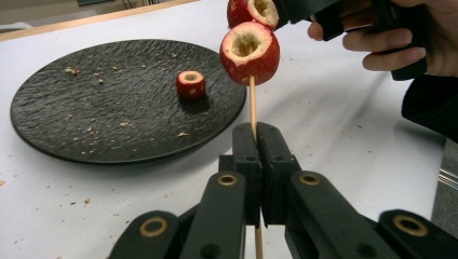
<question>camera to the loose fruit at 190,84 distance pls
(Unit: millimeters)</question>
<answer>~227 mm</answer>
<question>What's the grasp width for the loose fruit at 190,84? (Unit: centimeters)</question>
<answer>~2.7 cm</answer>
